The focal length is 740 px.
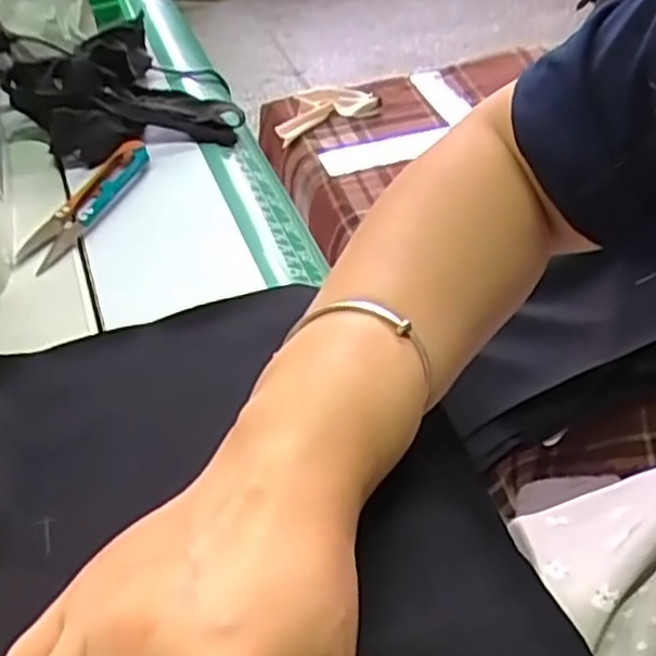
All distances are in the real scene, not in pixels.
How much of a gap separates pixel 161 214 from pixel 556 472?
16.59 inches

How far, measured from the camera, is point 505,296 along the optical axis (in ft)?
1.023

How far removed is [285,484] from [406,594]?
2.17 inches

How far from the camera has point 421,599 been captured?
0.239 metres

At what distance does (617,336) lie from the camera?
2.066ft

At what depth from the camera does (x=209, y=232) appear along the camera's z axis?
1.476ft

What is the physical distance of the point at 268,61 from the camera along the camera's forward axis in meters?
1.924

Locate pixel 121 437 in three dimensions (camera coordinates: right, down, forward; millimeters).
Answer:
(-82, 43, 295)

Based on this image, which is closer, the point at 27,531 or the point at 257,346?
the point at 27,531

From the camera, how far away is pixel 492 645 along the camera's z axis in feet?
0.764

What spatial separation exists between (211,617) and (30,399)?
15.6 cm

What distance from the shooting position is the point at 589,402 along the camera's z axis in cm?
63.0

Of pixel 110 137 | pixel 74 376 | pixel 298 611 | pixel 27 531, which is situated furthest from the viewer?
pixel 110 137

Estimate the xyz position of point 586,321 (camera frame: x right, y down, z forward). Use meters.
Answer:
(0.218, -0.005, 0.626)

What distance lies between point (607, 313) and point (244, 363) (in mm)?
416

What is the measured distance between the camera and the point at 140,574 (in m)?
0.204

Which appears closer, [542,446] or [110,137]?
[110,137]

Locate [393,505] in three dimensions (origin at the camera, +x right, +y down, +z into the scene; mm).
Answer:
(23, 62, 257)

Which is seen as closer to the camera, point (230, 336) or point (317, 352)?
point (317, 352)

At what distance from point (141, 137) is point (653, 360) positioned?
45.8 cm

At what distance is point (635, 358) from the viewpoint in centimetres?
63.0

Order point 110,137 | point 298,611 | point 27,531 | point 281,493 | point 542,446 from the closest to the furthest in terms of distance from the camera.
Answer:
point 298,611
point 281,493
point 27,531
point 110,137
point 542,446
